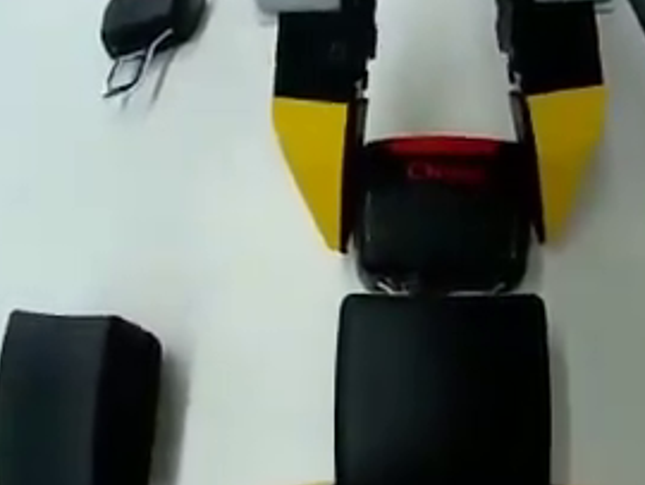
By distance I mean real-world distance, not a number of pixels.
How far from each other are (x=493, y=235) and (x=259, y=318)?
0.250 feet

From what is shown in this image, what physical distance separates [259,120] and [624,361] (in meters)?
0.162

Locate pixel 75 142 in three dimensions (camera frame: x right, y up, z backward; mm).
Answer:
(-123, 48, -224)

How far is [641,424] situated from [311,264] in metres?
0.114

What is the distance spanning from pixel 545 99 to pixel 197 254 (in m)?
0.124

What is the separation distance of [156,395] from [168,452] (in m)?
0.018

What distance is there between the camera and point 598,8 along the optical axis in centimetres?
10.4

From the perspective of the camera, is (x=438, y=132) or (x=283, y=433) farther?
(x=438, y=132)

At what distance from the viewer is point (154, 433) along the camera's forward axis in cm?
14.4

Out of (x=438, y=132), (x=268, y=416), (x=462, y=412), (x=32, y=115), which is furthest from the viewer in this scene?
(x=32, y=115)

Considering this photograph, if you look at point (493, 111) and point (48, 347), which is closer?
point (48, 347)

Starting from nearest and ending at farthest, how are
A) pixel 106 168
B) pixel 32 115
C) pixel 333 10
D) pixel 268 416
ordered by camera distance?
1. pixel 333 10
2. pixel 268 416
3. pixel 106 168
4. pixel 32 115

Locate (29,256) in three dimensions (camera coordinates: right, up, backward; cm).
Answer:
(-12.8, -0.5, -19.4)

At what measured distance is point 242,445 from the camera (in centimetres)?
13.9

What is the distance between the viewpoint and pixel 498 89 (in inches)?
7.46

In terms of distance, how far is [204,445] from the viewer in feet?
0.464

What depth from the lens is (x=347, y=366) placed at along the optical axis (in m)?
0.111

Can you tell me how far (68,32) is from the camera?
28.8 cm

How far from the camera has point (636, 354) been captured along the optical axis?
127 mm

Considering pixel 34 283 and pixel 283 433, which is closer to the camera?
pixel 283 433

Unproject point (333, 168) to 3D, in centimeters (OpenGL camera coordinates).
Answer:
(0.3, 2.0, -13.9)

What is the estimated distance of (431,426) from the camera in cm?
10.1

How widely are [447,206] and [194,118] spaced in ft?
0.416
